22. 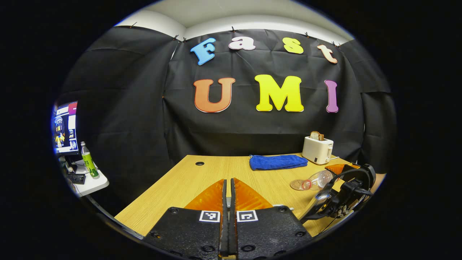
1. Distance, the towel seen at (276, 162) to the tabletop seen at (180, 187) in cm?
51.4
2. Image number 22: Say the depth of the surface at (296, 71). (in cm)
67.7
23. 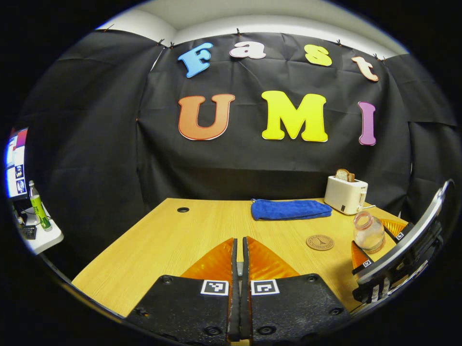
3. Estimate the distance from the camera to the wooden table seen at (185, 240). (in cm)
40.4
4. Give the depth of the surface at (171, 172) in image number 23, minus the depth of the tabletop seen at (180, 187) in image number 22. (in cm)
40.7
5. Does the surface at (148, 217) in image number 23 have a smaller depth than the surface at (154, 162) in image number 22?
Yes.
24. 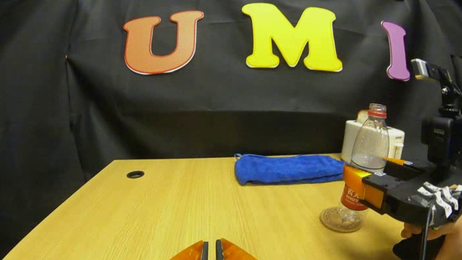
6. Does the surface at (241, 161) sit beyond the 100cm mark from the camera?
No.
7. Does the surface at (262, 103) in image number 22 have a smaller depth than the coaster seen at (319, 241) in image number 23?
No.
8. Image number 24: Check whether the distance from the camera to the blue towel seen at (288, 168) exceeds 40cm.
Yes.
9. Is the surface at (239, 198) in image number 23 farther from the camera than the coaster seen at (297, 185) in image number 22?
Yes.
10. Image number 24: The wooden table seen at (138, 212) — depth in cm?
35.9
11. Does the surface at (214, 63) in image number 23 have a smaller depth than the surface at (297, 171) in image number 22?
No.
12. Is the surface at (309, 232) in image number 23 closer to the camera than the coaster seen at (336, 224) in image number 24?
No.
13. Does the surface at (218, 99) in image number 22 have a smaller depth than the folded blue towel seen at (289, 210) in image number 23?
No.
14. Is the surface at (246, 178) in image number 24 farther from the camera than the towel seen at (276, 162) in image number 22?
No.
